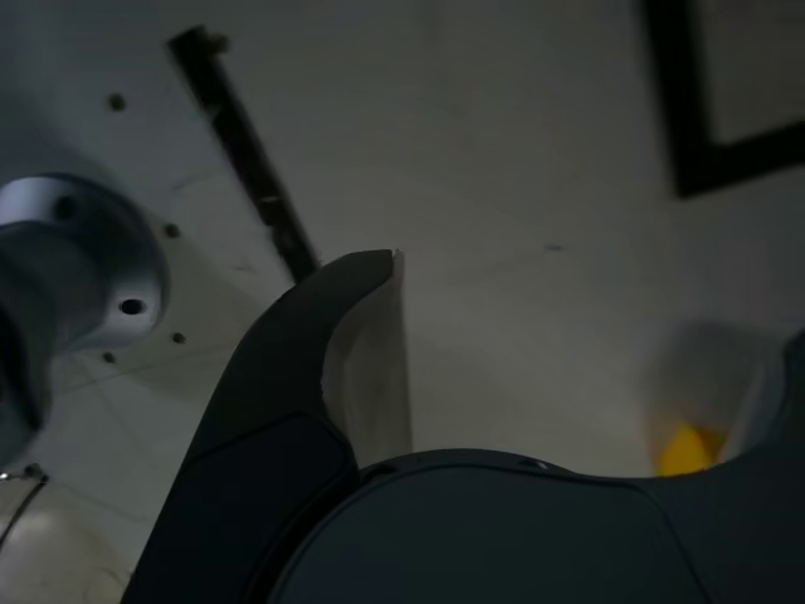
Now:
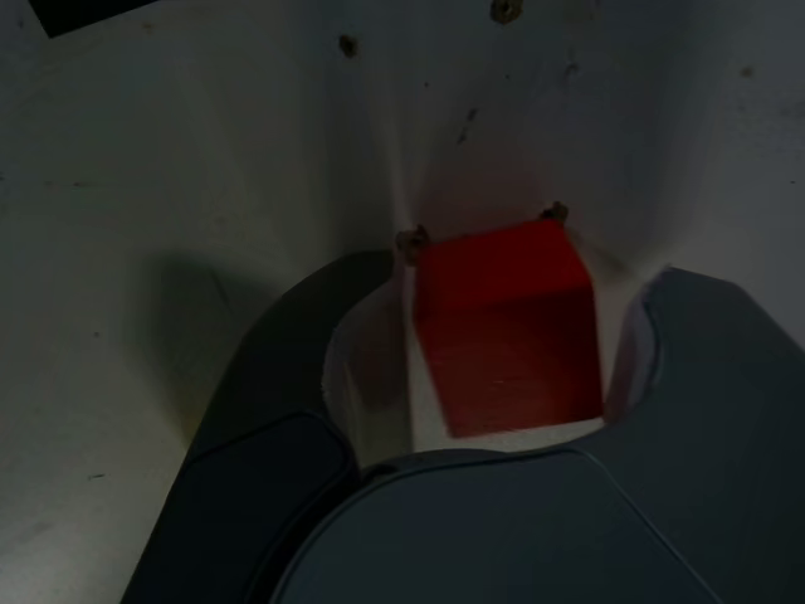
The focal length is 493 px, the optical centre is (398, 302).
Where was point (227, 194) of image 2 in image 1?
[751, 288]
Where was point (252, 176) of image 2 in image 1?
[773, 277]
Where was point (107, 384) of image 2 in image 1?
[608, 411]
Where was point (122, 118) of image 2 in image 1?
[697, 250]
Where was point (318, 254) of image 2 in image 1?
[804, 320]
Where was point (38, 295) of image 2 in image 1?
[588, 354]
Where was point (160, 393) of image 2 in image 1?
[645, 416]
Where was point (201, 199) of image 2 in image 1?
[731, 291]
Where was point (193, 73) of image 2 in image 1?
[755, 223]
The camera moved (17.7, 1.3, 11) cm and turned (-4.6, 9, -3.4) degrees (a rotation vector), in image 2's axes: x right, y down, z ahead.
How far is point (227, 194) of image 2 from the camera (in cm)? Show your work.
In image 1: (751, 288)
Lens distortion: small
Corrected for the turn = (751, 288) rotated by (4.6, -9, 3.4) degrees = (647, 268)
Parallax in x = 647 - 227 = 420 px
Pixels from centre = 647 - 398 = 249 px
Depth = (focal length * move right - pixels from centre * move ahead) / parallax = (493 * 17.7 - 249 * 11) / 420 = (8726.1 - 2739) / 420 = 5987.1 / 420 = 14.3 cm
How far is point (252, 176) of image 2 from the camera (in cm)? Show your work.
In image 1: (773, 277)
Lens distortion: small
Corrected for the turn = (773, 277) rotated by (4.6, -9, 3.4) degrees = (666, 260)
Parallax in x = 666 - 252 = 414 px
Pixels from centre = 666 - 398 = 268 px
Depth = (focal length * move right - pixels from centre * move ahead) / parallax = (493 * 17.7 - 268 * 11) / 414 = (8726.1 - 2948) / 414 = 5778.1 / 414 = 14.0 cm
